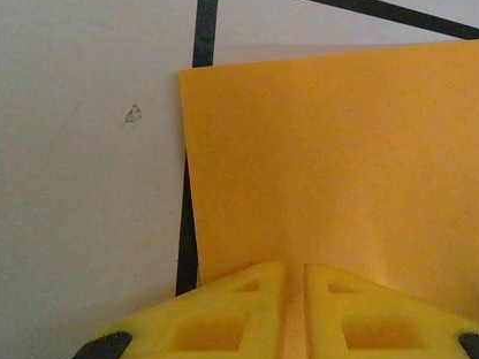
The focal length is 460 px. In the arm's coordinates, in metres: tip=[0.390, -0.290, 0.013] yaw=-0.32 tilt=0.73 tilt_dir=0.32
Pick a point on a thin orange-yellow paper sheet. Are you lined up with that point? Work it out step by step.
Thin orange-yellow paper sheet: at (354, 162)
Where the gripper would land, going straight down: (286, 280)
Gap right in the image ≈ 0.017 m
Gap up in the image ≈ 0.024 m
Image right, in the arm's axes = (cos(yaw), sin(yaw)) = (cos(-0.32), sin(-0.32)) = (0.949, -0.315)
Image up, in the arm's axes = (-sin(yaw), cos(yaw)) = (0.315, 0.949)
Move = gap right × image right + gap up × image up = 0.017 × (0.949, -0.315) + 0.024 × (0.315, 0.949) = (0.024, 0.017) m
Goal = tip + move = (0.390, -0.290) + (0.024, 0.017) = (0.414, -0.273) m
Distance to move = √(0.024² + 0.017²) = 0.029 m
Lined up (within 0.02 m)? 0.029 ≥ 0.02, so no
